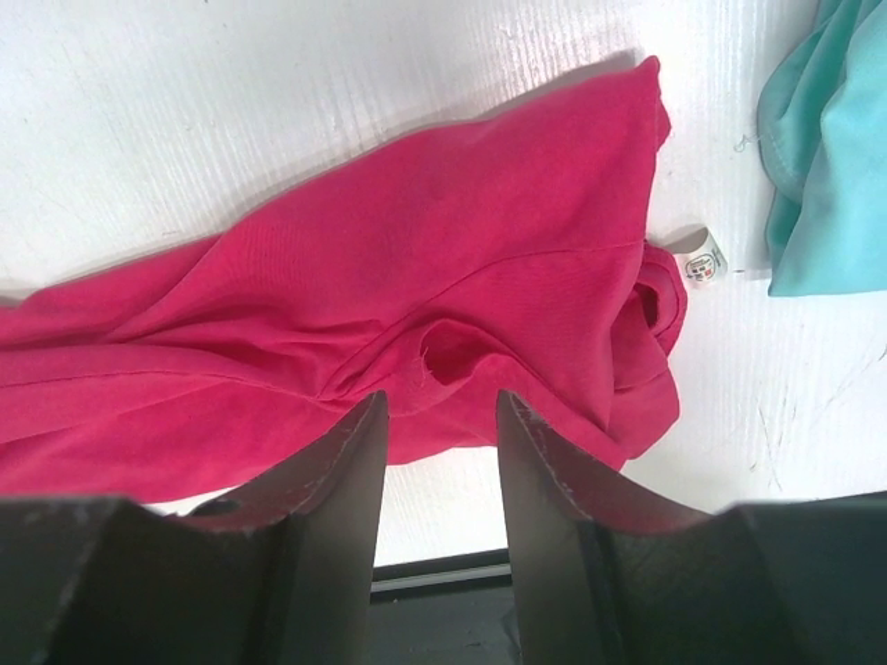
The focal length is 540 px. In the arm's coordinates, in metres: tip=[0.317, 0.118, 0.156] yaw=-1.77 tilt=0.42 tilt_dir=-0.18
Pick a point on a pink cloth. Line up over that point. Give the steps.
Pink cloth: at (416, 262)
Where the gripper would land: (445, 269)
Gap right in the picture: about -0.013 m
Gap up in the picture: about 0.004 m
Picture right, in the arm's axes = (cos(yaw), sin(yaw)) = (cos(-1.77), sin(-1.77)) = (-0.198, -0.980)
Picture up, in the arm's axes = (-sin(yaw), cos(yaw)) = (0.980, -0.198)
Move = gap right * picture right + gap up * picture up = -0.013 * (-0.198, -0.980) + 0.004 * (0.980, -0.198) = (0.006, 0.012) m
Goal = tip + move = (0.317, 0.118) + (0.006, 0.012) = (0.323, 0.130) m
Length of the move = sqrt(0.006^2 + 0.012^2) = 0.013 m
Lined up to begin with (within 0.02 m)? 0.013 < 0.02, so yes
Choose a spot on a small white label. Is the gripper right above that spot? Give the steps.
Small white label: at (701, 258)
Where the gripper would land: (445, 269)
Gap right in the picture: about 0.127 m
Gap up in the picture: about -0.002 m
Picture right, in the arm's axes = (cos(yaw), sin(yaw)) = (cos(-1.77), sin(-1.77)) = (-0.198, -0.980)
Picture up, in the arm's axes = (-sin(yaw), cos(yaw)) = (0.980, -0.198)
Move = gap right * picture right + gap up * picture up = 0.127 * (-0.198, -0.980) + (-0.002) * (0.980, -0.198) = (-0.027, -0.124) m
Goal = tip + move = (0.317, 0.118) + (-0.027, -0.124) = (0.290, -0.006) m
Length of the move = sqrt((-0.027)^2 + (-0.124)^2) = 0.127 m
Lined up (within 0.02 m)? 0.127 >= 0.02, so no
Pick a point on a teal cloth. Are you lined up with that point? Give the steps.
Teal cloth: at (833, 139)
Where the gripper would land: (445, 269)
Gap right in the picture: about 0.155 m
Gap up in the picture: about 0.058 m
Picture right, in the arm's axes = (cos(yaw), sin(yaw)) = (cos(-1.77), sin(-1.77)) = (-0.198, -0.980)
Picture up, in the arm's axes = (-sin(yaw), cos(yaw)) = (0.980, -0.198)
Move = gap right * picture right + gap up * picture up = 0.155 * (-0.198, -0.980) + 0.058 * (0.980, -0.198) = (0.026, -0.163) m
Goal = tip + move = (0.317, 0.118) + (0.026, -0.163) = (0.343, -0.045) m
Length of the move = sqrt(0.026^2 + (-0.163)^2) = 0.165 m
Lined up (within 0.02 m)? 0.165 >= 0.02, so no
